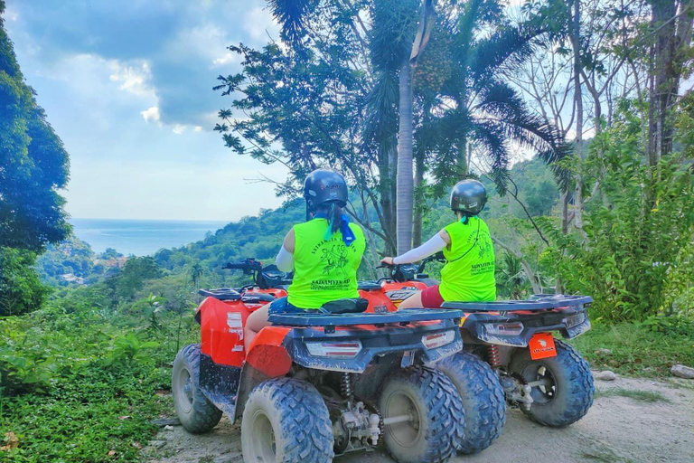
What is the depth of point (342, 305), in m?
3.39
